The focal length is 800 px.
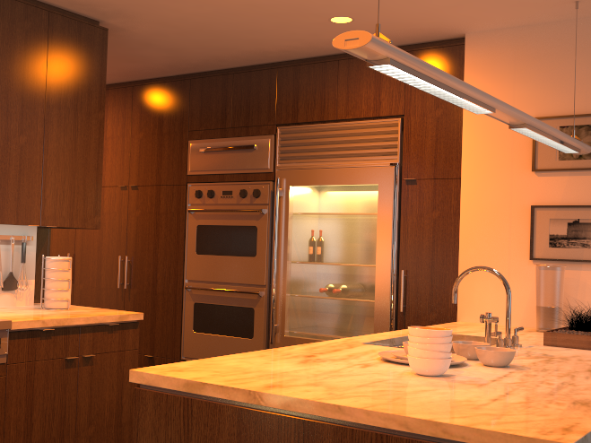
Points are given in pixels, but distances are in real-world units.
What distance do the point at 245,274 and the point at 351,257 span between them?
0.84 metres

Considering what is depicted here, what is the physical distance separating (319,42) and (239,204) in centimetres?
129

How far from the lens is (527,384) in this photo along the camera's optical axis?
247 centimetres

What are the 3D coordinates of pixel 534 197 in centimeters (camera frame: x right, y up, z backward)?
(131, 13, -449)

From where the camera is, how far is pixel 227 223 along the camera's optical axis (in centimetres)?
565

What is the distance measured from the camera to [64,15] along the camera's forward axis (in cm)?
432

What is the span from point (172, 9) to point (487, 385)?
9.28ft

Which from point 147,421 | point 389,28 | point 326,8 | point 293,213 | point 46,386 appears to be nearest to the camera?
point 147,421

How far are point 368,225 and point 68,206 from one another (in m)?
1.86

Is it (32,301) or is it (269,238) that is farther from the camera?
(269,238)

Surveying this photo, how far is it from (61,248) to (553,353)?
4.48m

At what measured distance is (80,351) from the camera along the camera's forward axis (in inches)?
157

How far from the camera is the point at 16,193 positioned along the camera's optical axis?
406 cm

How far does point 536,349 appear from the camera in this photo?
3.42m

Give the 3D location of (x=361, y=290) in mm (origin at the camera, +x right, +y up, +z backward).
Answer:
(416, -439, -5066)

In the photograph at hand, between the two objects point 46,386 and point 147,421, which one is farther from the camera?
point 46,386

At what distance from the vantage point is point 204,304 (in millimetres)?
5724

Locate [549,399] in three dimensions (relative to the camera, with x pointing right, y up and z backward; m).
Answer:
(0.69, -0.49, -2.22)

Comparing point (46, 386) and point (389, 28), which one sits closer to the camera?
point (46, 386)

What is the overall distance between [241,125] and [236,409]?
3.68 m

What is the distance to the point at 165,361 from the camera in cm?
591

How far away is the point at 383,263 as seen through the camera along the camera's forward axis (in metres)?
4.97

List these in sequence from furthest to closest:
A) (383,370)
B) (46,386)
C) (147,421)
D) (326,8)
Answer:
(326,8)
(46,386)
(383,370)
(147,421)
